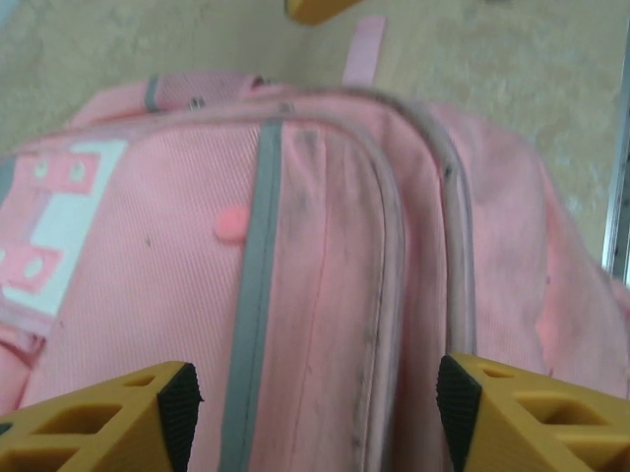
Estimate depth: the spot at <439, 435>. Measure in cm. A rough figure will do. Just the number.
10
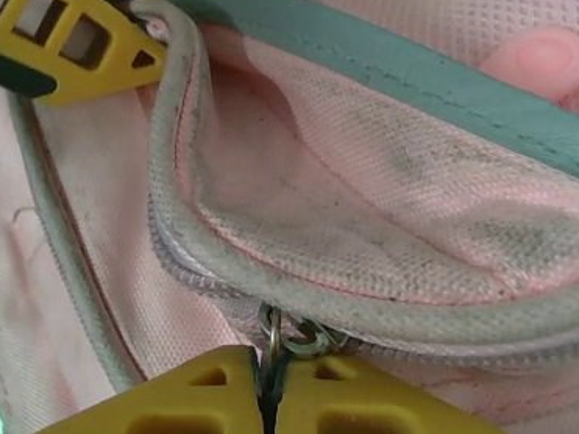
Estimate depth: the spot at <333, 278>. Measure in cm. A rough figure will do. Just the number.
9
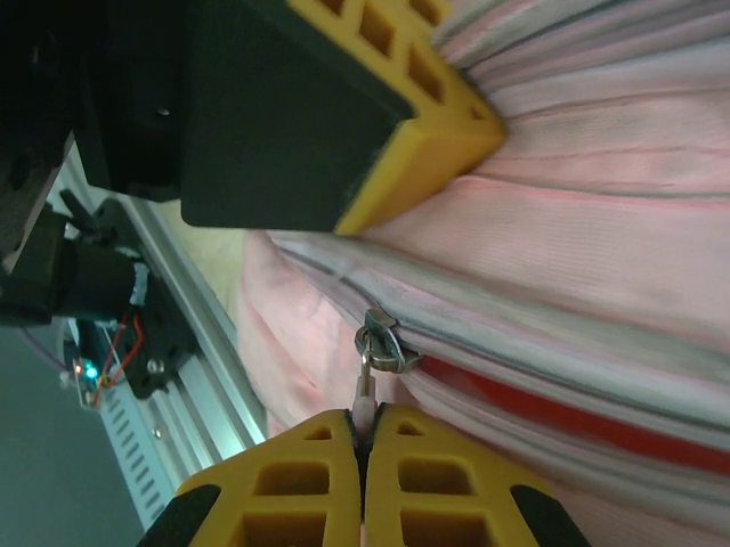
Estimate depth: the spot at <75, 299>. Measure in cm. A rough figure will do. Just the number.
34
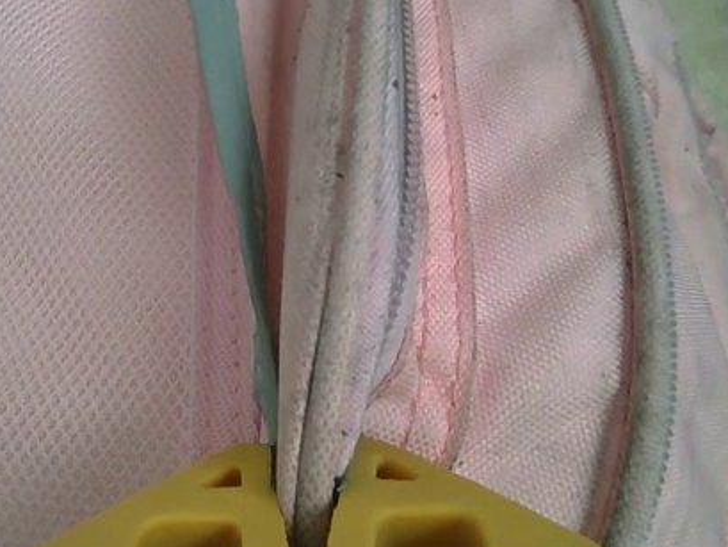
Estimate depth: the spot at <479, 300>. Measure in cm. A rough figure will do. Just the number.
10
